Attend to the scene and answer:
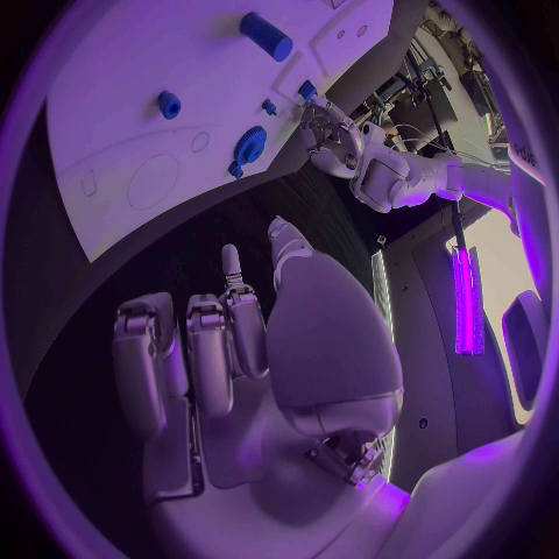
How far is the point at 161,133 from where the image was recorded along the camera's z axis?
0.298 ft

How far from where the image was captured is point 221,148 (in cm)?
18.0

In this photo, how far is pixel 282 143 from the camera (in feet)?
1.036

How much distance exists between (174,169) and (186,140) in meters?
0.032

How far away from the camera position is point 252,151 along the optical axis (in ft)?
0.697

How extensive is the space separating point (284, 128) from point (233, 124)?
0.505 ft

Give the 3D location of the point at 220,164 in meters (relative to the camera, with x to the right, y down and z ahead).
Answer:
(-0.086, -0.144, 0.210)

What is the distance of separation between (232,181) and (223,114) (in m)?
0.165

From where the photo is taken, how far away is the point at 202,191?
8.98 inches

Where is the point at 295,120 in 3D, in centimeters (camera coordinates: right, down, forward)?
(4.0, -26.4, 25.8)

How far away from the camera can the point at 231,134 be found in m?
0.171

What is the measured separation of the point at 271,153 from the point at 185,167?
0.232 meters

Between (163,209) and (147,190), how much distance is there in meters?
0.051

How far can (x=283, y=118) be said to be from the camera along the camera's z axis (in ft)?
0.737

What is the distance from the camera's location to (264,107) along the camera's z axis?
0.164m

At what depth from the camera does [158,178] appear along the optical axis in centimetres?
12.9

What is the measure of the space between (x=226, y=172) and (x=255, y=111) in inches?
4.08

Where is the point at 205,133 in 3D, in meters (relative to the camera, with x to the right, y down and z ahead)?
(-0.079, -0.132, 0.136)
